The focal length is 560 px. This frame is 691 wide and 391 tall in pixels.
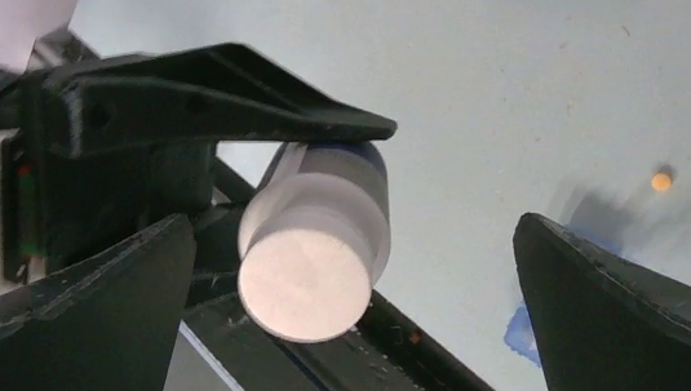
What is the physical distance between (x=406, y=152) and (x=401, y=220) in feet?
0.165

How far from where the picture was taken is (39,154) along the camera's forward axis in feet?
0.520

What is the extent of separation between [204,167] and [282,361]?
275 mm

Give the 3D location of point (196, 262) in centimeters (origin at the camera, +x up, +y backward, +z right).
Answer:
(-2.5, -21.5, -5.6)

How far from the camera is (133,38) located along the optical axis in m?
0.585

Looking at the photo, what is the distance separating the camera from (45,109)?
0.498 feet

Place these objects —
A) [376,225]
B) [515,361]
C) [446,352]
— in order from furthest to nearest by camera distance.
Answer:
[446,352]
[515,361]
[376,225]

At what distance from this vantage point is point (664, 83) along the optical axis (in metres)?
0.320

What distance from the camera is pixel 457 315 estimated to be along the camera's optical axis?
1.294 ft

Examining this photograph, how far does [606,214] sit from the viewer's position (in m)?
0.340

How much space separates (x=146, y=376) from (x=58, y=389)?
0.116 ft

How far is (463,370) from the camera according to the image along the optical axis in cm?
40.6

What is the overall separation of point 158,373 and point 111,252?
0.031m

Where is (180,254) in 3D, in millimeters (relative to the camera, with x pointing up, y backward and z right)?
(-14, -139, -41)

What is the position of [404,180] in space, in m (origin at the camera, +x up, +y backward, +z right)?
(0.012, -0.415, 0.044)

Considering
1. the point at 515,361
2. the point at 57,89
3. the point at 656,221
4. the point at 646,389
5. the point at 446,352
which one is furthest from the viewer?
the point at 446,352

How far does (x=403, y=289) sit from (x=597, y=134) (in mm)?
174

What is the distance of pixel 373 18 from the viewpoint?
425mm

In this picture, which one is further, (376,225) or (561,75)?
(561,75)

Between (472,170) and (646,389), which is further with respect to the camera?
(472,170)

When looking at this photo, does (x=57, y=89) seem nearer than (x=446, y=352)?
Yes

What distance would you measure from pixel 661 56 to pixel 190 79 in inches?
10.79

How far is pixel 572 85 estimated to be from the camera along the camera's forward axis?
13.70 inches
